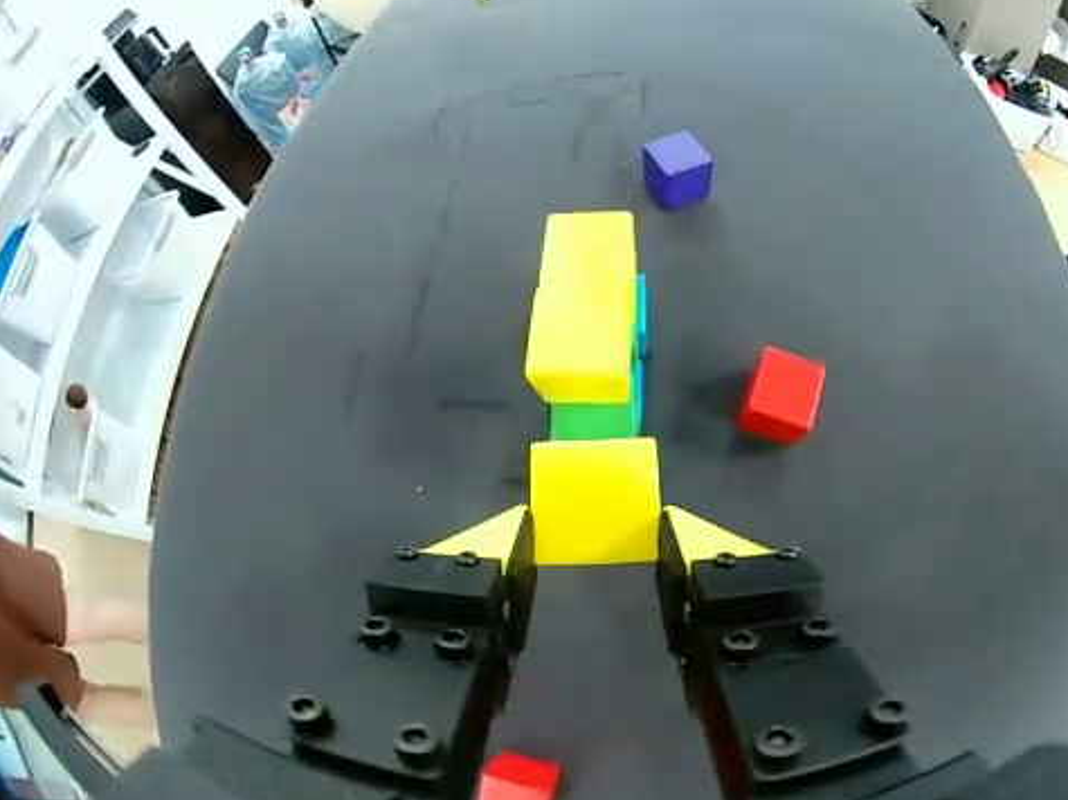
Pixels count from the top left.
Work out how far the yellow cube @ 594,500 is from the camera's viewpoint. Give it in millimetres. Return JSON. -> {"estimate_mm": 103}
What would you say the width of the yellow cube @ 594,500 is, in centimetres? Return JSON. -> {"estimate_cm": 2.9}
